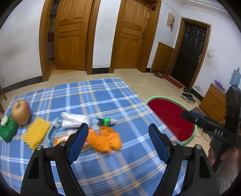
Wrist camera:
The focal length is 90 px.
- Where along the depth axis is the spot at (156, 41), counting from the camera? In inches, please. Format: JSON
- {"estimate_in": 70.5}
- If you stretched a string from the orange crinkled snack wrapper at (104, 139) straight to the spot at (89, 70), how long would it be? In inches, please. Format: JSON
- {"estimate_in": 66.4}
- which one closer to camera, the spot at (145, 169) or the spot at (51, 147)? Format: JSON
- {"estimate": "spot at (51, 147)"}
